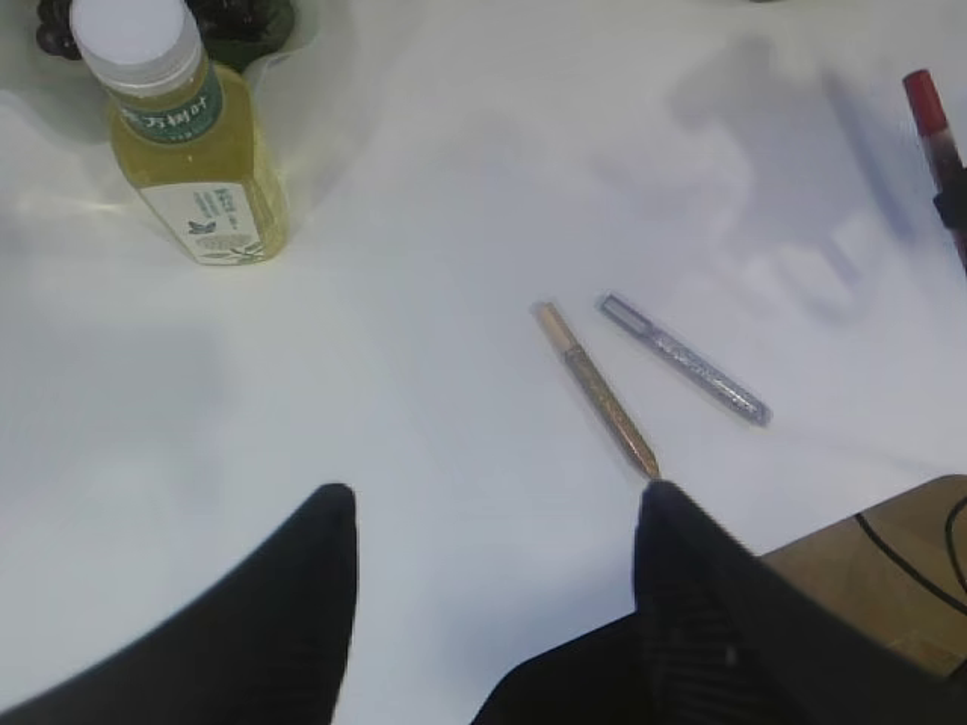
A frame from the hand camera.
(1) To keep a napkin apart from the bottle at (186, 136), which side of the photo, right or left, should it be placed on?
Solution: Right.
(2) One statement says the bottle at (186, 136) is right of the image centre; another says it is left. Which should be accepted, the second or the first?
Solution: The second.
